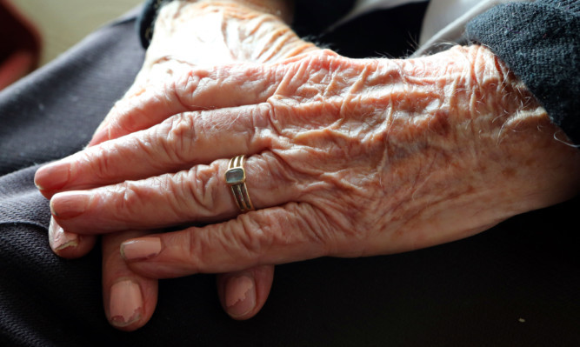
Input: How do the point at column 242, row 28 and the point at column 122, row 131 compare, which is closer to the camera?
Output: The point at column 122, row 131.
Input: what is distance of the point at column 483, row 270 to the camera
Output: 0.234 m.
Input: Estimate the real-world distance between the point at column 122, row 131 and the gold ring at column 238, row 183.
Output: 0.050 m.
